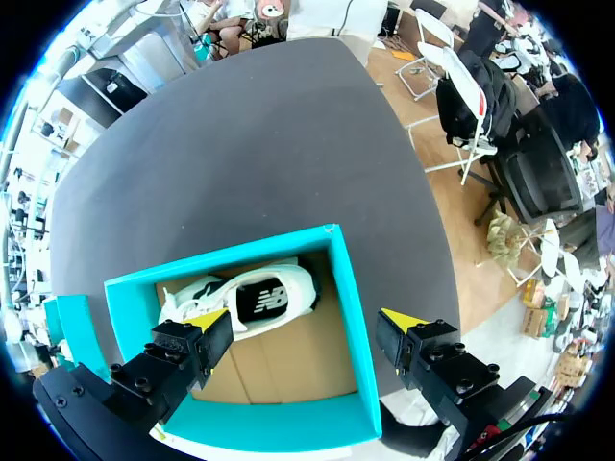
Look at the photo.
### Report the depth value at point (384,83).
[A] 77.4cm
[B] 123.9cm
[B]

### For this image, determine the depth of point (379,297).
[A] 32.0cm
[B] 66.8cm
[A]

### What is the Euclidean distance between point (370,150) and point (379,297)?
[A] 114.1cm
[B] 56.0cm
[C] 27.5cm
[D] 232.4cm
[C]

### What's the distance from my viewpoint to point (430,140)?
[A] 114.6cm
[B] 227.5cm
[A]

